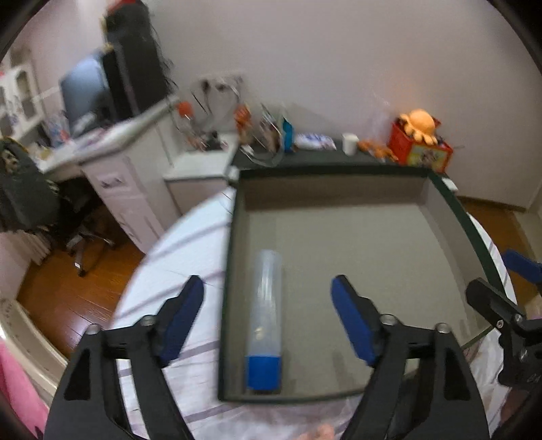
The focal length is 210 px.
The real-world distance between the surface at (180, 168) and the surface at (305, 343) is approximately 92.7 cm.
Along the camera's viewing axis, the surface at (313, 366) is 14.2 cm out.
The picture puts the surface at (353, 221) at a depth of 24.4 cm.
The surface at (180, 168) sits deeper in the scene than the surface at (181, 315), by 81.4 cm.
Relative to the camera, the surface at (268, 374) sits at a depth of 12.6 cm.
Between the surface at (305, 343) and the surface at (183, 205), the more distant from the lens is the surface at (183, 205).
